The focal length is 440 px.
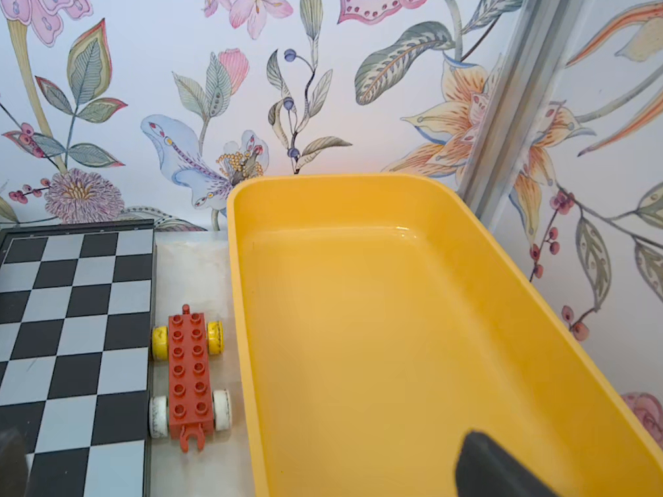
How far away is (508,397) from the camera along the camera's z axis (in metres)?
0.41

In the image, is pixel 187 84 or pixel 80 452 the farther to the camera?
pixel 187 84

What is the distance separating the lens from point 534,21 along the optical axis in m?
0.47

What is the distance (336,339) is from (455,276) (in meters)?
0.15

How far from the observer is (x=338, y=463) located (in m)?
0.34

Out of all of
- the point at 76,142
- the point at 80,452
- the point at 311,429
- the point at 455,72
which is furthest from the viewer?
the point at 455,72

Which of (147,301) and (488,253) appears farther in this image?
(488,253)

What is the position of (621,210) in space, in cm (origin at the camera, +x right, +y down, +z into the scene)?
(23.8, -3.2, 43.1)

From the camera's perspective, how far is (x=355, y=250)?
51.6cm

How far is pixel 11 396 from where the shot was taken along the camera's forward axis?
0.28 m

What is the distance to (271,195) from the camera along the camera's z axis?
1.590 feet

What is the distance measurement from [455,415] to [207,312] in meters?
0.23

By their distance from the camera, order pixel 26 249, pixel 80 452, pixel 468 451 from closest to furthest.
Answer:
pixel 468 451
pixel 80 452
pixel 26 249

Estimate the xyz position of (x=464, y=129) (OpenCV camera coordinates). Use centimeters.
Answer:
(14.6, -13.1, 54.3)

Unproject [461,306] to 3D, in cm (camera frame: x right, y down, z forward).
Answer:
(12.0, 5.1, 47.3)

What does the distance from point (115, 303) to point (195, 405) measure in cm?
11.6

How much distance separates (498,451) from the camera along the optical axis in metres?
0.10

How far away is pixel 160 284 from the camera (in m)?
0.43

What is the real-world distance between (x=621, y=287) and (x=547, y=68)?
207 millimetres

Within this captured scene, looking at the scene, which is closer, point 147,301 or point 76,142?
point 147,301

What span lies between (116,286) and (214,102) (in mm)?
201

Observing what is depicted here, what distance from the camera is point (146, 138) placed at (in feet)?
1.46

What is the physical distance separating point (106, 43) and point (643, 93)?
1.532ft
